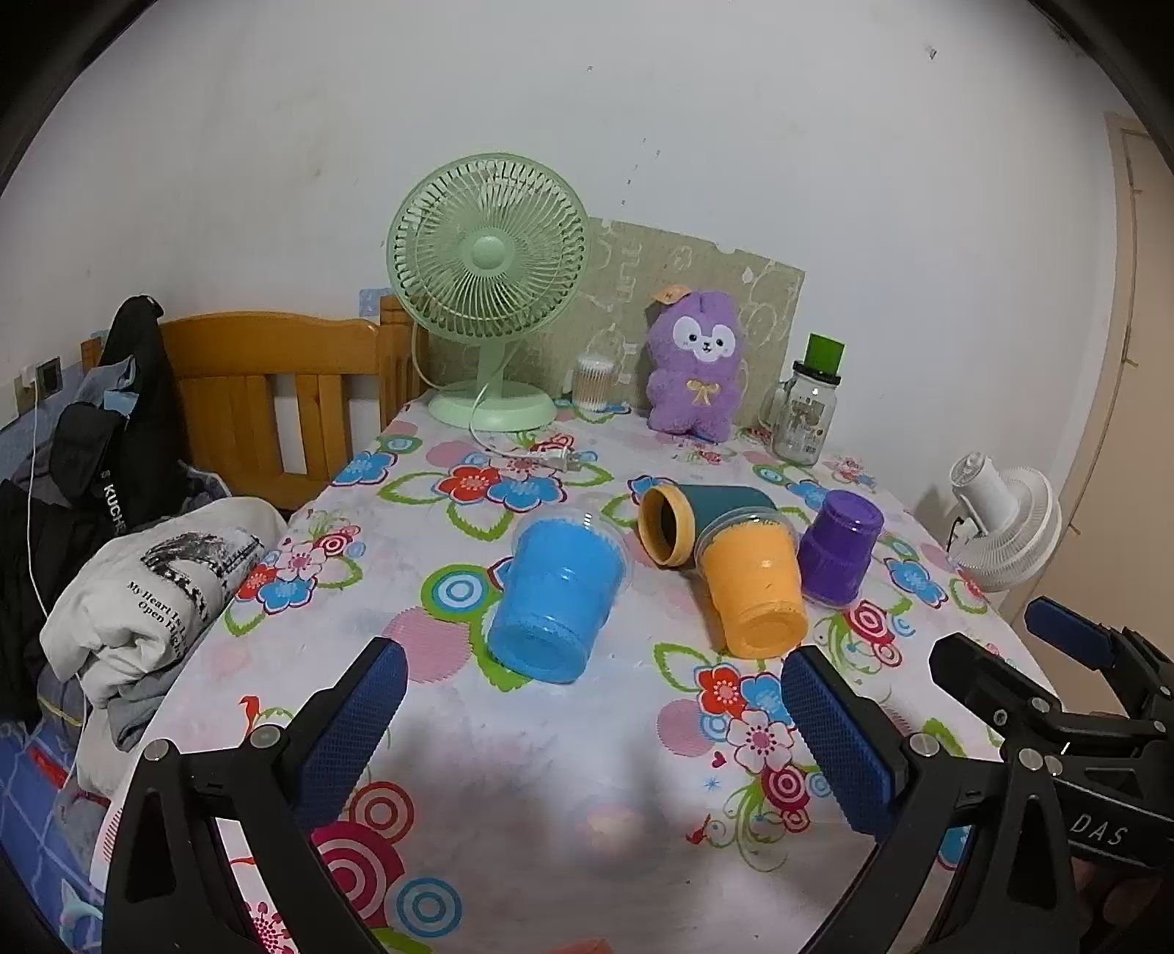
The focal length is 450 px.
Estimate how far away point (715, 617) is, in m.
0.302
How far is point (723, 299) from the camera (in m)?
0.593
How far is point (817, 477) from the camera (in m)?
0.570
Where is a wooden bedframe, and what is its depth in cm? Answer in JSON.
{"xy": [257, 397], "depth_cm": 61.3}
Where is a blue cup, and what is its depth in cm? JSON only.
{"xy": [555, 595], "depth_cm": 22.3}
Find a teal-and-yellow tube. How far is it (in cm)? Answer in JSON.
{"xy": [690, 518], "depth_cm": 31.8}
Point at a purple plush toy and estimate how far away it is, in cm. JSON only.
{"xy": [698, 364], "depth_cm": 57.2}
